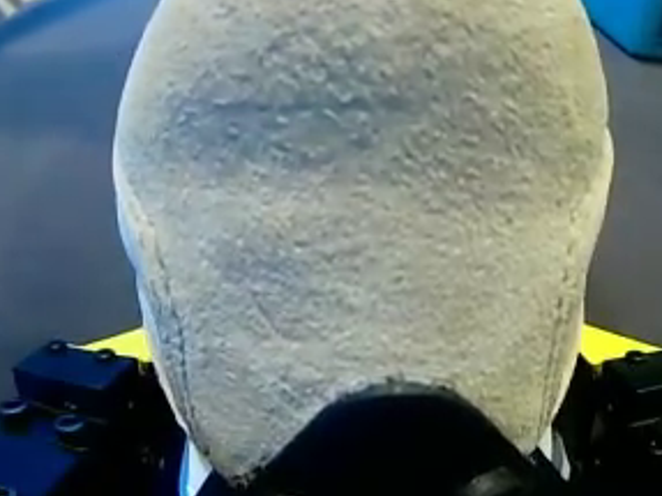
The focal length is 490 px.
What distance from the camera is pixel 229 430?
0.07 m

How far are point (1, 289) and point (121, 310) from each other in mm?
57

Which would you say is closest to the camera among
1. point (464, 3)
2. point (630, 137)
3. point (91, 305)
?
point (464, 3)

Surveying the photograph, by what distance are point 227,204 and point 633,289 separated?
0.513ft

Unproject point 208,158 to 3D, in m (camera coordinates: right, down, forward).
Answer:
(-0.016, -0.011, 0.059)

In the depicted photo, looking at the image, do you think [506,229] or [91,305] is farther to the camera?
[91,305]

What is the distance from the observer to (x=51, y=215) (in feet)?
0.63

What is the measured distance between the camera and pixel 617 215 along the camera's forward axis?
18.4 cm

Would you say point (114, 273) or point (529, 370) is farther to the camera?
point (114, 273)

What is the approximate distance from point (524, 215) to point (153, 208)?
0.05m

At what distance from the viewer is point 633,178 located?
0.657 feet

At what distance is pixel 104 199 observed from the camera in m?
0.20

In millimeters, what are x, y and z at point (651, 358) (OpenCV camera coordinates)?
(57, 23, 74)

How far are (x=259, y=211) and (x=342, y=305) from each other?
0.051 feet

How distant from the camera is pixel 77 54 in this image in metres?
0.33

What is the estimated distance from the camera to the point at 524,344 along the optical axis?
0.06 m

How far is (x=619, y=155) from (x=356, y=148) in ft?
0.71

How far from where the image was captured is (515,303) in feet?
0.20

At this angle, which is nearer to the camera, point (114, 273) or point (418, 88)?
point (418, 88)

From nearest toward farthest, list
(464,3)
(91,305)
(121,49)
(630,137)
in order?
1. (464,3)
2. (91,305)
3. (630,137)
4. (121,49)

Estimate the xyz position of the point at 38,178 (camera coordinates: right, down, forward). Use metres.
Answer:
(-0.147, -0.027, 0.211)

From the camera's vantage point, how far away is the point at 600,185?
0.207 feet

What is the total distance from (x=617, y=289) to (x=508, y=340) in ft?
0.40
